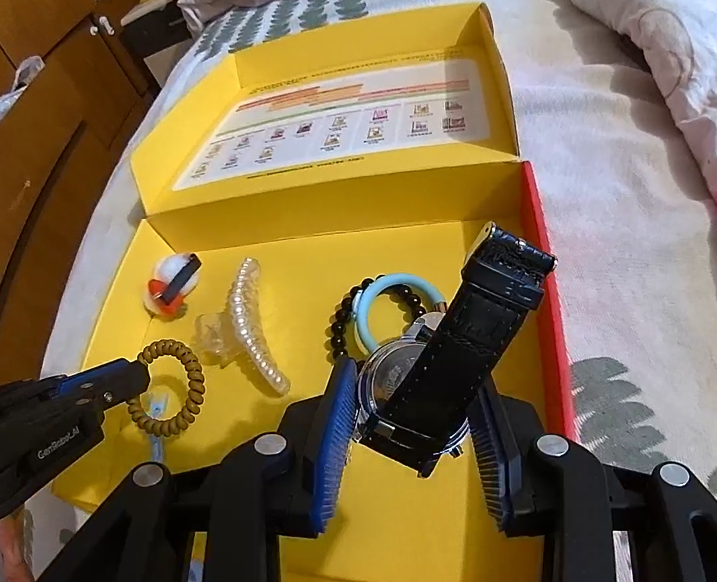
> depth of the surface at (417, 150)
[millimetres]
283 mm
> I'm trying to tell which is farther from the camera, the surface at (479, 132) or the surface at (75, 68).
the surface at (75, 68)
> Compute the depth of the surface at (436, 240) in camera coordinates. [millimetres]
296 mm
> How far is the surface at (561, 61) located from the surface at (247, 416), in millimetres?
448 mm
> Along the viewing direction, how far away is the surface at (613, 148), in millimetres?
287 mm
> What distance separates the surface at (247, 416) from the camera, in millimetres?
265 mm
